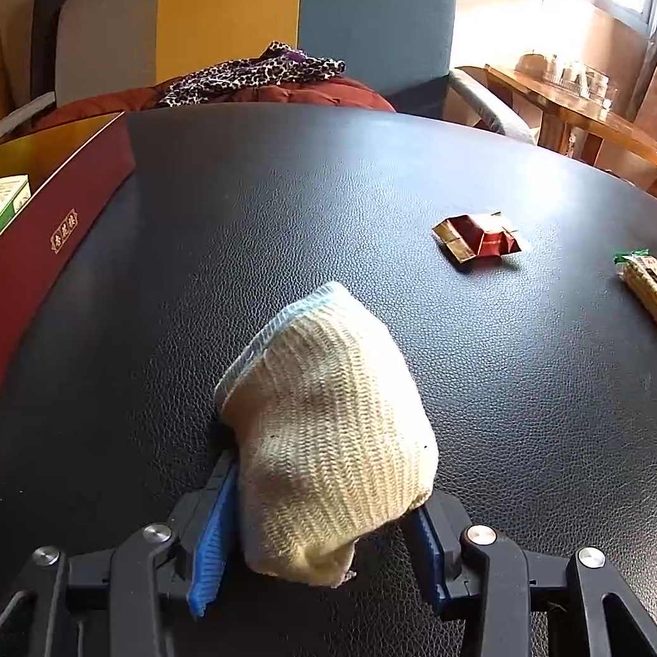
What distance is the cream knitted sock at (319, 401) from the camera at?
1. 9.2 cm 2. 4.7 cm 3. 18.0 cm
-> 1
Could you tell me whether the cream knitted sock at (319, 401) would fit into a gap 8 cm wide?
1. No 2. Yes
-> 2
